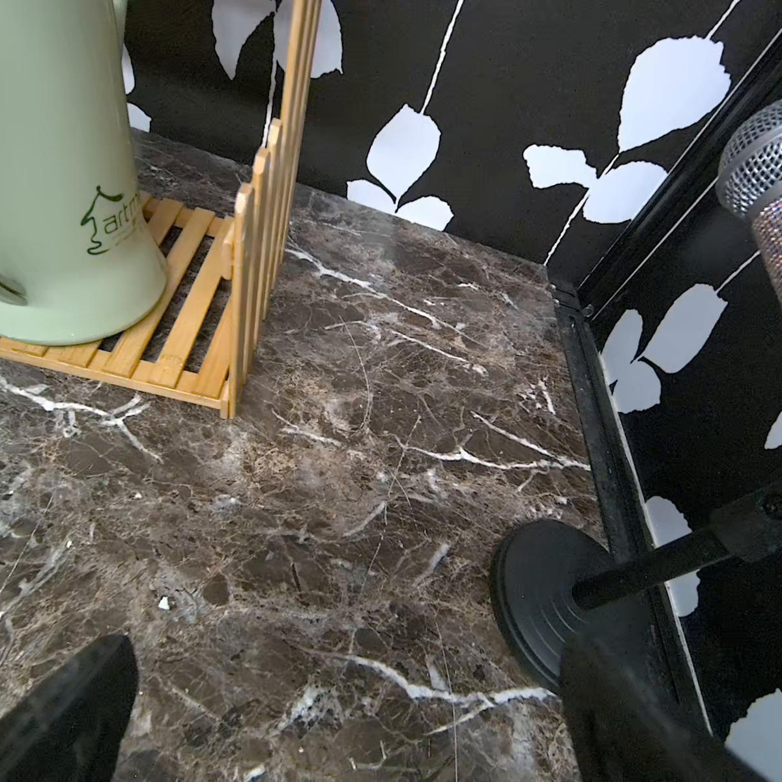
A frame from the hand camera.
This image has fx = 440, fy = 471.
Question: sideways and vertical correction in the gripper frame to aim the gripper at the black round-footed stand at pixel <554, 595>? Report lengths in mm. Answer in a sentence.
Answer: The alignment correction needed for the black round-footed stand at pixel <554, 595> in the gripper frame is 142 mm right and 153 mm down.

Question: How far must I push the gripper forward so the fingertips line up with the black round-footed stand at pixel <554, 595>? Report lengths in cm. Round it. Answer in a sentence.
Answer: The remaining forward travel before the fingers are even with the black round-footed stand at pixel <554, 595> is 15 cm.

